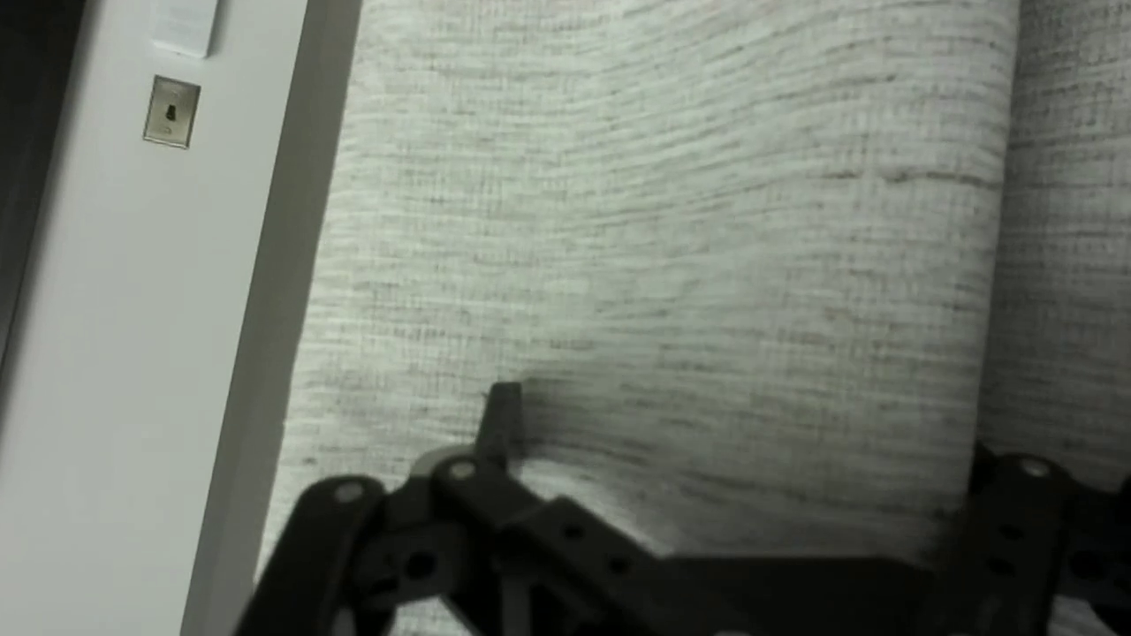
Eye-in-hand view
What's the distance to the wall switch seen at (174, 95) from the camera position? Give it in millimeters.
Answer: Approximately 1113 mm.
I'd like the real length of the wall switch seen at (174, 95), please. Give it in millimeters.
Answer: Approximately 113 mm.
